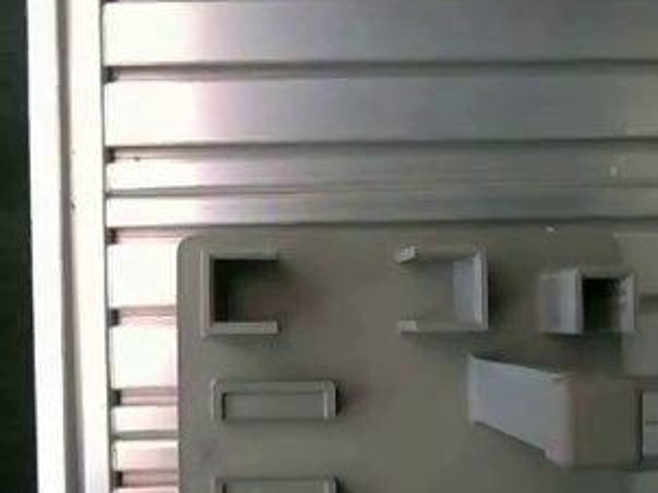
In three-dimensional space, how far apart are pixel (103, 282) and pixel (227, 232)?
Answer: 6.6cm
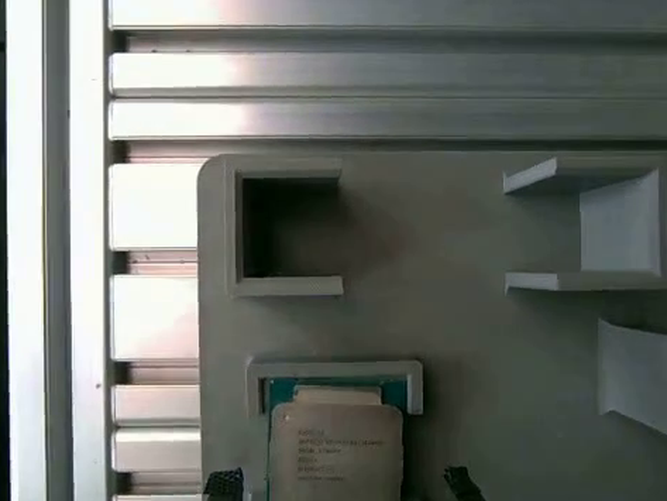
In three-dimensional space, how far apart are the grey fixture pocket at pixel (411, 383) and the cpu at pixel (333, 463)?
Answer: 3.6cm
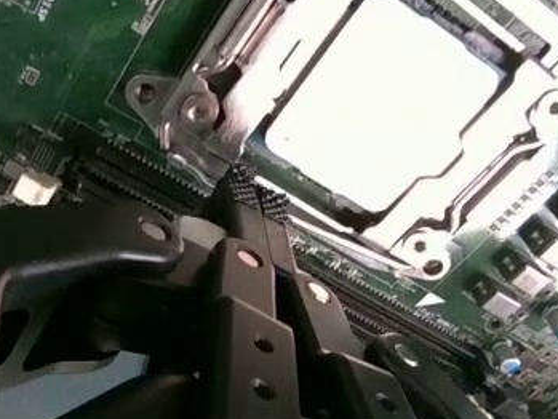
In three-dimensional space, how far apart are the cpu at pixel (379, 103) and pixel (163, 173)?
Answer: 5.5cm
